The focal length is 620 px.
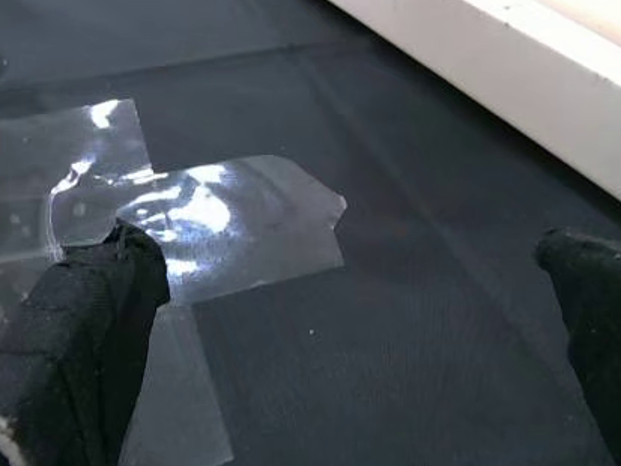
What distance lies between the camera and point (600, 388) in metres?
0.09

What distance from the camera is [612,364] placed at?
0.08 m

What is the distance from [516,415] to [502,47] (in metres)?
0.13

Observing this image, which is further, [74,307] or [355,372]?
[355,372]

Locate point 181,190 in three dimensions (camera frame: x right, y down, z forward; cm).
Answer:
(-4.6, -1.6, 21.7)

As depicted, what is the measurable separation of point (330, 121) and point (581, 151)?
97 mm

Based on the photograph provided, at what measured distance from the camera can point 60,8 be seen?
302 mm

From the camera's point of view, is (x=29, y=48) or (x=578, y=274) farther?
(x=29, y=48)

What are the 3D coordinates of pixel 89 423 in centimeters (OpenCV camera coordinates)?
(-2.6, 2.3, 7.4)

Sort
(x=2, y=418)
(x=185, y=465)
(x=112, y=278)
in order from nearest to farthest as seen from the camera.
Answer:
1. (x=2, y=418)
2. (x=112, y=278)
3. (x=185, y=465)

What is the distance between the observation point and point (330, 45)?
0.29 meters

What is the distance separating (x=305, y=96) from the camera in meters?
0.26

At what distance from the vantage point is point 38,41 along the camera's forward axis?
0.28 metres

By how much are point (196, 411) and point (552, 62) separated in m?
0.16

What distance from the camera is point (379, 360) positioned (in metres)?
0.17

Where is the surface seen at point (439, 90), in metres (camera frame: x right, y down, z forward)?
(0.057, -0.063, 0.266)

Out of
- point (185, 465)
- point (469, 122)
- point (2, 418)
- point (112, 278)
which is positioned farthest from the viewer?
point (469, 122)

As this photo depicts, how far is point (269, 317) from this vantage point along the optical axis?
0.18m

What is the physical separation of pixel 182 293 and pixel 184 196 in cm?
4.3

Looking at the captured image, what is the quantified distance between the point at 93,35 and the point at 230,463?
220 millimetres

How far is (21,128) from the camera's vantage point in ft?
0.78

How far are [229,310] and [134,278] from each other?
3.78 inches

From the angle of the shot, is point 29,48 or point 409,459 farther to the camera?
point 29,48
